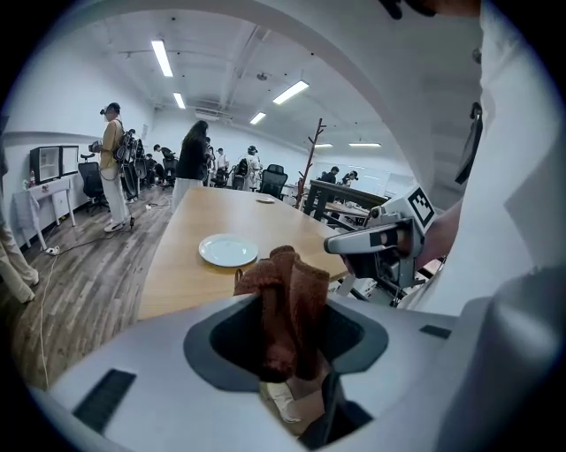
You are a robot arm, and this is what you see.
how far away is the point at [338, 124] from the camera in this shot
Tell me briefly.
Around 3.32 meters.
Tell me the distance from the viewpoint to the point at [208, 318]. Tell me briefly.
Roughly 0.06 meters from the viewpoint.
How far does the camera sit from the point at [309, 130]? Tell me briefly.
About 4.05 meters from the camera.
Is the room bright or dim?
Bright, with ceiling lights on
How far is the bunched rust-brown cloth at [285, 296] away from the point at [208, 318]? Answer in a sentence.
I'd say 0.06 meters.
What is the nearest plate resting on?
A light wooden table
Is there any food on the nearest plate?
No, the plate is empty.
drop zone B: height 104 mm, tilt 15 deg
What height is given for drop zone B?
104 mm
